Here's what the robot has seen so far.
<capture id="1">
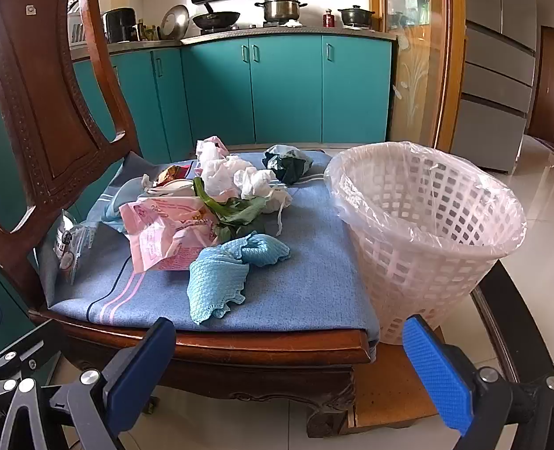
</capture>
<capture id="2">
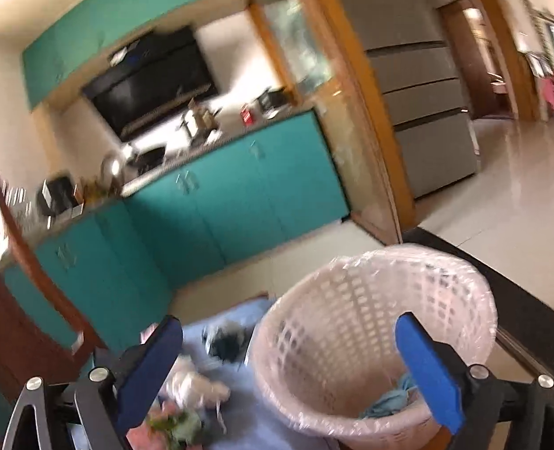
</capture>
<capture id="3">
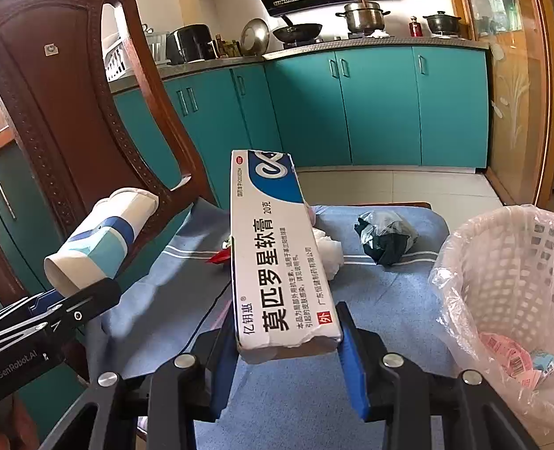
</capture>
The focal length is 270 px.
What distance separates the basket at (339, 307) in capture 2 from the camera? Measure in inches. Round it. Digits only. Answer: 16
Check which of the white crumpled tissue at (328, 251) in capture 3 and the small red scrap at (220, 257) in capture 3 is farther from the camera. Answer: small red scrap
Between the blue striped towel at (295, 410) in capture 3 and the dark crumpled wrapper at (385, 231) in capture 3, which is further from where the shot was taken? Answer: dark crumpled wrapper
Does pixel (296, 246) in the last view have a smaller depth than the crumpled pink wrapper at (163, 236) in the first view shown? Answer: Yes
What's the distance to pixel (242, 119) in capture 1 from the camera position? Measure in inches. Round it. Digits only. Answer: 63
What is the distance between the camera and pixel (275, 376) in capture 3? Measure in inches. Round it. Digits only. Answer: 8
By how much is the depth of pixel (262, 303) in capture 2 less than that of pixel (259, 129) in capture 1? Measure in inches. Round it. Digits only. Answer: 46
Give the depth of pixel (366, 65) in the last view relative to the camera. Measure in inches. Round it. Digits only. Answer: 47
